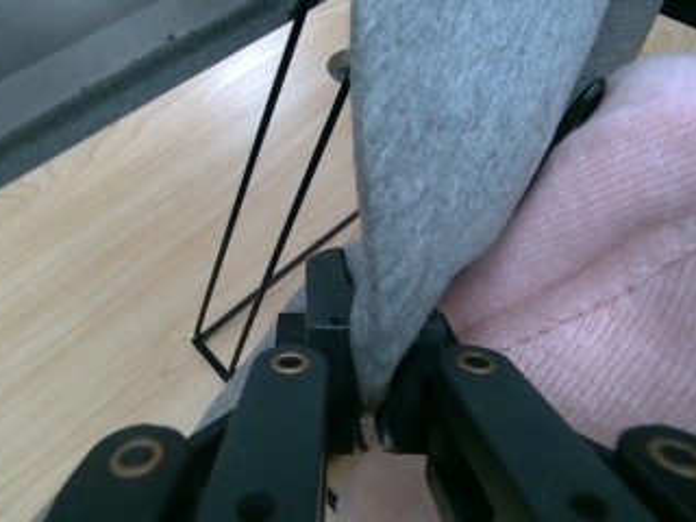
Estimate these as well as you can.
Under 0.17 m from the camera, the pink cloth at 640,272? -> Yes.
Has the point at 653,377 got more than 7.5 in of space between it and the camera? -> No.
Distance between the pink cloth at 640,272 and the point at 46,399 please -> 268 mm.
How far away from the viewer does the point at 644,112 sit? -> 99 mm.
